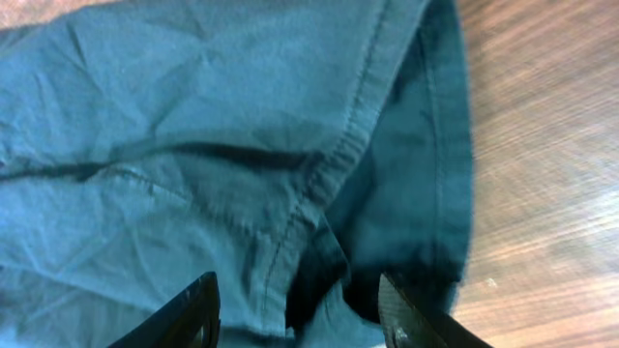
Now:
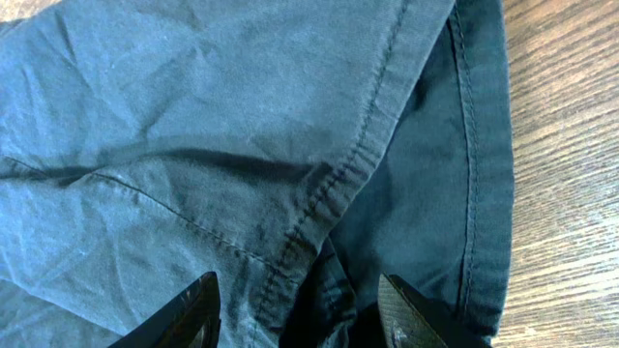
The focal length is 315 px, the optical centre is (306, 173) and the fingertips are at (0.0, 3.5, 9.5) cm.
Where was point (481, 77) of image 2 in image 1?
[445, 76]
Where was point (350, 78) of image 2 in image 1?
[337, 79]
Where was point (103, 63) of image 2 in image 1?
[113, 68]
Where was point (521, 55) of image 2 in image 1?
[479, 55]
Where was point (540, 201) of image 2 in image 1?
[494, 174]
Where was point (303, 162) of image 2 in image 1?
[299, 151]
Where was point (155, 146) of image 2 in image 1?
[163, 141]
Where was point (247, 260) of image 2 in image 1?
[255, 237]
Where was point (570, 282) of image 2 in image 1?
[520, 239]
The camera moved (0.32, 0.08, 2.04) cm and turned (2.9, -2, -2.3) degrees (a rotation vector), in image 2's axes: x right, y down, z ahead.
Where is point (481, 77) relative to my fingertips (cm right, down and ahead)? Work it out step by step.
Same point in image 1: (445, 76)
Lens distortion: small
Corrected for the turn = (445, 76) rotated by (-2.9, 2, 2.3) degrees = (460, 98)
Disparity in x = 460 - 481 = -21 px
Pixels from centre = 460 - 306 = 154 px
Depth = (focal length × move right - pixels from centre × move ahead) / disparity = (315 × 0.32 - 154 × 2.04) / (-21) = (100.8 - 314.16) / (-21) = -213.36 / (-21) = 10.2 cm
Right of the camera = (x - centre x) × depth / focal length = (481 - 306) × 10.2 / 315 = 5.7 cm
Down from the camera = (y - centre y) × depth / focal length = (77 - 173) × 10.2 / 315 = -3.1 cm
Offset = (right, down, depth) - fingertips = (5.7, -3.1, 10.2) - (0.0, 3.5, 9.5) = (5.7, -6.6, 0.7) cm
Between the fingers? no
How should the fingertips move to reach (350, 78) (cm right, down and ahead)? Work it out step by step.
Same point in image 1: (337, 79)
Lens distortion: small
Corrected for the turn = (337, 79) rotated by (-2.9, 2, 2.3) degrees = (351, 97)
Disparity in y = 97 - 78 = 19 px
Pixels from centre = 97 - 173 = -76 px
Depth = (focal length × move down - pixels from centre × move ahead) / disparity = (315 × 0.08 - (-76) × 2.04) / 19 = (25.2 - (-155.04)) / 19 = 180.24 / 19 = 9.5 cm
Right of the camera = (x - centre x) × depth / focal length = (350 - 306) × 9.5 / 315 = 1.3 cm
Down from the camera = (y - centre y) × depth / focal length = (78 - 173) × 9.5 / 315 = -2.9 cm
Offset = (right, down, depth) - fingertips = (1.3, -2.9, 9.5) - (0.0, 3.5, 9.5) = (1.3, -6.4, 0.0) cm
Between the fingers? no
